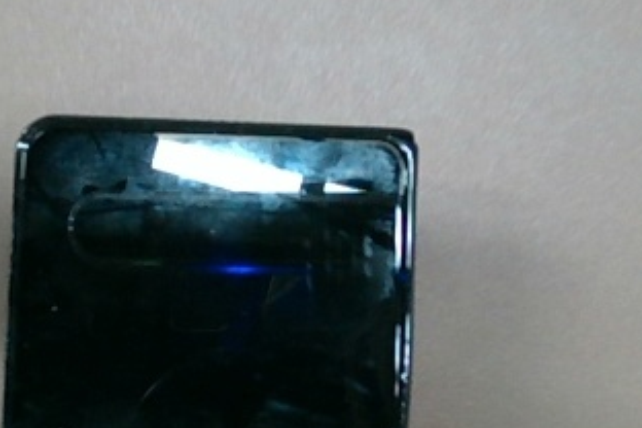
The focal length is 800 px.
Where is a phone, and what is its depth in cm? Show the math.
Pixel: (208, 361)
Edges: (8, 398), (407, 414)
Size in the image = sqrt((407 - 8)^2 + (414 - 398)^2) = 399 px
Actual size: about 6.7 cm
Distance from the camera = focal length * actual size / size in the image = 800 * 6.7 / 399 = 13.4 cm
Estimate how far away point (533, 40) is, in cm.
17.1
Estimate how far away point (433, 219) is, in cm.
17.4
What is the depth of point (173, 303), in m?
0.133
